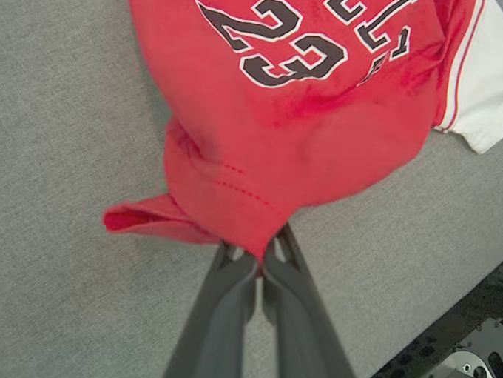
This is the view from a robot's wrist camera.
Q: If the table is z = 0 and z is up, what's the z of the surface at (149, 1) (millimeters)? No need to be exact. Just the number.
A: 16
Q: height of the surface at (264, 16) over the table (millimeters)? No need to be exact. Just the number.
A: 21
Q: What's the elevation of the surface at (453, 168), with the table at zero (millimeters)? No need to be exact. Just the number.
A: 0
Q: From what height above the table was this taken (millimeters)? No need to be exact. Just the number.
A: 265
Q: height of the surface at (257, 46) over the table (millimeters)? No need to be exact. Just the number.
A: 27
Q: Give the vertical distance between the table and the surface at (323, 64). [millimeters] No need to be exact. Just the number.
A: 35
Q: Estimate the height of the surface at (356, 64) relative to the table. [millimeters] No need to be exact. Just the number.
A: 36
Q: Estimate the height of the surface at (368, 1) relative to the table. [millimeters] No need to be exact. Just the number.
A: 43
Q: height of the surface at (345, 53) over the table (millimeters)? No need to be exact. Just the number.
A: 36
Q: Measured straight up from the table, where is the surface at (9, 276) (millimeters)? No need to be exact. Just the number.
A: 0
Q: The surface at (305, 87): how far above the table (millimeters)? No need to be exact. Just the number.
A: 36
